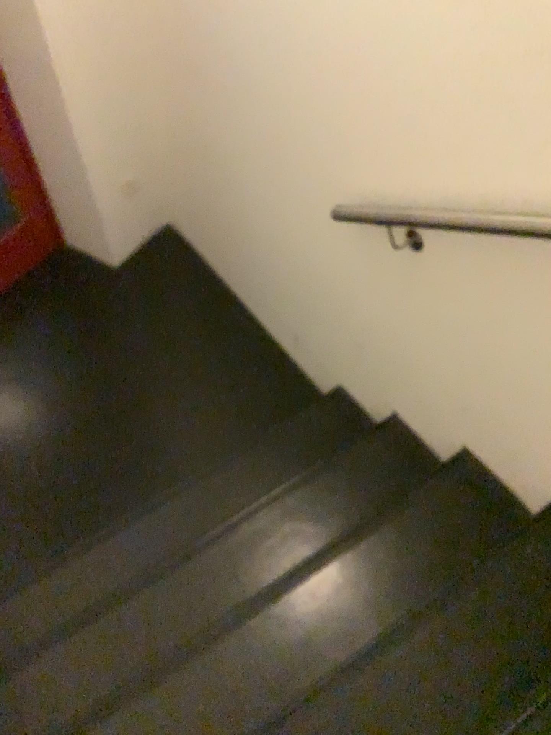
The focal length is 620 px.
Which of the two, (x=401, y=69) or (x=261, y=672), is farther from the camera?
(x=261, y=672)

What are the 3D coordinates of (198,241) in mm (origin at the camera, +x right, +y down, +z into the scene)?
(-358, -558, 2916)

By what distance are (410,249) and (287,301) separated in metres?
0.87

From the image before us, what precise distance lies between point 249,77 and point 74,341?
140 centimetres

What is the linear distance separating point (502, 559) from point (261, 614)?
59cm

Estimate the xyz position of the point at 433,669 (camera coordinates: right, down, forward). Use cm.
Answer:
(33, 65, 130)

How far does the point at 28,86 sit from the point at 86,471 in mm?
1433

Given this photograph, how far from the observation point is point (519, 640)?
1.32m

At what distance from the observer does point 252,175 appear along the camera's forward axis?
2.10 meters

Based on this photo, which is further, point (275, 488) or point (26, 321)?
point (26, 321)

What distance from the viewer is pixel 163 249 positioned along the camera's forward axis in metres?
3.00

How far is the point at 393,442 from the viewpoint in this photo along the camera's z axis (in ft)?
6.55

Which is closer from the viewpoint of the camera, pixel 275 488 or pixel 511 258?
pixel 511 258

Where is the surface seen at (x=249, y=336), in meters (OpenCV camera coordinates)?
(-0.11, -0.10, 2.70)

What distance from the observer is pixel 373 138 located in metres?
1.45

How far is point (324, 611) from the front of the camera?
1527 mm

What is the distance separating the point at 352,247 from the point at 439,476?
698 millimetres

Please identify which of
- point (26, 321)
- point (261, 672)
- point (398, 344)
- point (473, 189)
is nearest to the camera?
point (473, 189)

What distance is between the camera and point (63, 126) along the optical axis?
240cm

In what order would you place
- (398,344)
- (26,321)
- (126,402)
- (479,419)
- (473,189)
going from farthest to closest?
(26,321), (126,402), (398,344), (479,419), (473,189)

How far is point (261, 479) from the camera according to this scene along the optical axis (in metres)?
2.06

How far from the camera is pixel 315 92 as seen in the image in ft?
5.12

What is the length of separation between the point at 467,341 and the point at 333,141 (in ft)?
2.03
